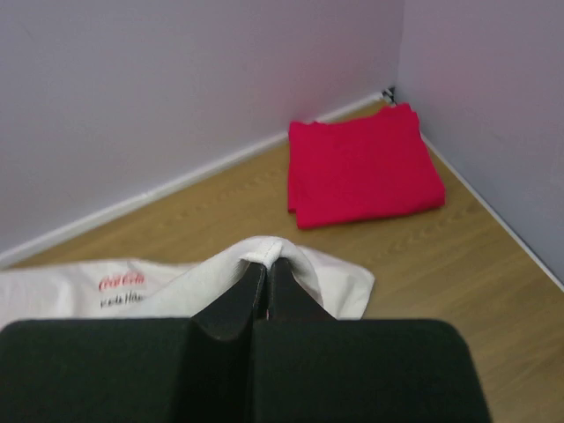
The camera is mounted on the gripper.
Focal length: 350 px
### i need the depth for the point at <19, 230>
Roughly 63cm

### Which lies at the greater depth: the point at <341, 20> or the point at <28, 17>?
The point at <341, 20>

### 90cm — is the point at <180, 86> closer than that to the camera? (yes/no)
Yes

